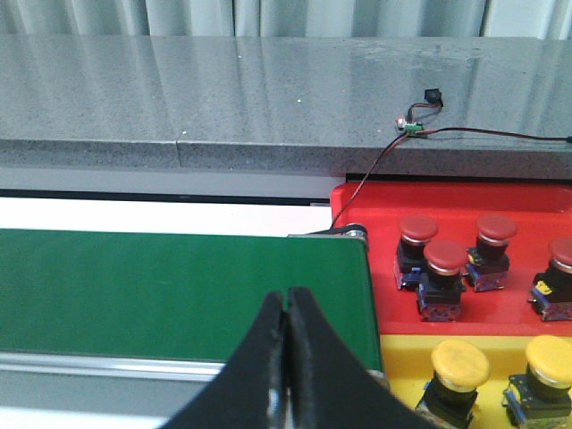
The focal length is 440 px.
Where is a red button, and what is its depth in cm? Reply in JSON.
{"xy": [443, 254], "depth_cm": 39.4}
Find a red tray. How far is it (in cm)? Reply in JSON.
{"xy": [541, 207], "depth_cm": 57.2}
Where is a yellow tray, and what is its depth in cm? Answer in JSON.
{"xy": [406, 352], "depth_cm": 36.7}
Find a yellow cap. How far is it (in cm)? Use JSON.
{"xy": [461, 365], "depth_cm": 29.3}
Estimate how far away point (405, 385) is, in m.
0.369
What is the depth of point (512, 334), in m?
0.376
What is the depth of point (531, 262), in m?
0.494
